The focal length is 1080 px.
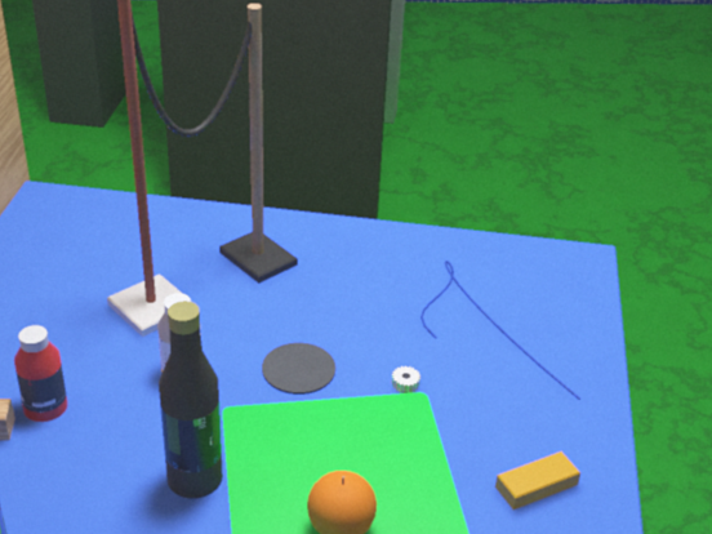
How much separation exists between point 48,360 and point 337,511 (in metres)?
0.367

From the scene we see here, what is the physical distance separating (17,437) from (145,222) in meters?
0.292

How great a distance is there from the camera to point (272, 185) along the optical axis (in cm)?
275.9

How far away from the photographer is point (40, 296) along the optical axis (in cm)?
139.7

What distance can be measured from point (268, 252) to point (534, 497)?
0.519m

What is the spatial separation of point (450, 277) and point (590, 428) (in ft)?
1.014

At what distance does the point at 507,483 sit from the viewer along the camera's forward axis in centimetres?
114.4

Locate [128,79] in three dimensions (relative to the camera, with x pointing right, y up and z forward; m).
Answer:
(-0.251, 0.207, 1.182)

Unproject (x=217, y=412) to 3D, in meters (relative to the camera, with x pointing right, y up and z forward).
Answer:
(-0.140, -0.147, 1.089)

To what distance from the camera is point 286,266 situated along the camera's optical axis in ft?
4.777

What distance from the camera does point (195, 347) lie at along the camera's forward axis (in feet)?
3.396

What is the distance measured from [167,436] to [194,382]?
8.3 cm

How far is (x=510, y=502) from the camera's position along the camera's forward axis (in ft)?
3.748

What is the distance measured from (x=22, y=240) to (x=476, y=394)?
0.671 m

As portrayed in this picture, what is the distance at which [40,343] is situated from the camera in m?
1.164

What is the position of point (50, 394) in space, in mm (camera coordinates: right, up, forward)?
(-341, -142, 1196)

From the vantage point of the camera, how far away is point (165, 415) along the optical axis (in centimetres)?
107.5

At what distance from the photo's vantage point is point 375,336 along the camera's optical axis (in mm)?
1361
